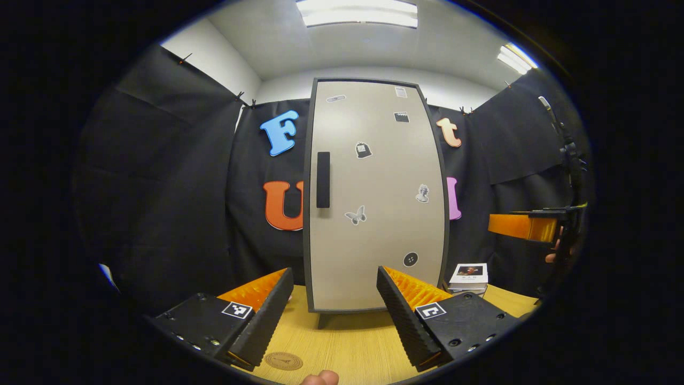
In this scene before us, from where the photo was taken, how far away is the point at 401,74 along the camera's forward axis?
1310mm

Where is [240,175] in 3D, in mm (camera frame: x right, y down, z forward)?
(-565, -115, 861)

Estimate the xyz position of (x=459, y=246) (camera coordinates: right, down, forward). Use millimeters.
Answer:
(678, 341, 746)

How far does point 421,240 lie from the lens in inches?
14.75

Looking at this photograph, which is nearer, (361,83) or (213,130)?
(361,83)

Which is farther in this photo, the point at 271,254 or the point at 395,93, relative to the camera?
the point at 271,254

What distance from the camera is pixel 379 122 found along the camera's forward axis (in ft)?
1.375

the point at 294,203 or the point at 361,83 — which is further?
the point at 294,203

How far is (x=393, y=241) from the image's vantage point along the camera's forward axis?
1.234 feet

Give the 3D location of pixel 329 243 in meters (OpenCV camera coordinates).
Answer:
(-0.023, 0.130, 0.376)

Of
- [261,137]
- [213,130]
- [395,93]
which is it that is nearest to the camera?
[395,93]

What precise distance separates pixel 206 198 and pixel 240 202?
0.205 metres

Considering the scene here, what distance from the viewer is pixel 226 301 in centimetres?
6.5

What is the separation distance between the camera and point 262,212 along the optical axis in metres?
0.846

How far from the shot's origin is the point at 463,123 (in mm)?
841

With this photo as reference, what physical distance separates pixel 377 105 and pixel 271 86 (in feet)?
5.657

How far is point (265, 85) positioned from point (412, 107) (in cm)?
188.5

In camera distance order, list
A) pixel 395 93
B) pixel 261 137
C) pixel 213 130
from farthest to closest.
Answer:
1. pixel 261 137
2. pixel 213 130
3. pixel 395 93

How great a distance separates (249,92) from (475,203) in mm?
2272

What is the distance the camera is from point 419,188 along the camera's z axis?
39.2cm

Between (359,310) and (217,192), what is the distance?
91.6cm

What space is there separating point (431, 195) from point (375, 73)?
5.797 ft

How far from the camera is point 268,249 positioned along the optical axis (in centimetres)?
81.3
